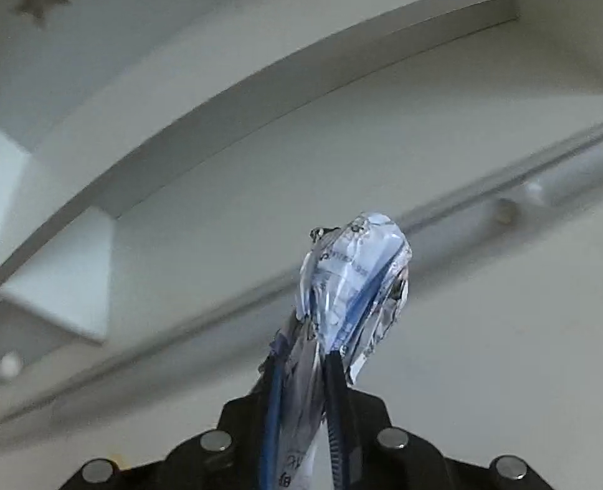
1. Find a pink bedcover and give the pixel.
Pink bedcover not visible
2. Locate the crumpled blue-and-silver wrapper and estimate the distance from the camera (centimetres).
(351, 291), 13.9 cm
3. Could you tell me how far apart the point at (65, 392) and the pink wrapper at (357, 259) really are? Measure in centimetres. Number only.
Not found
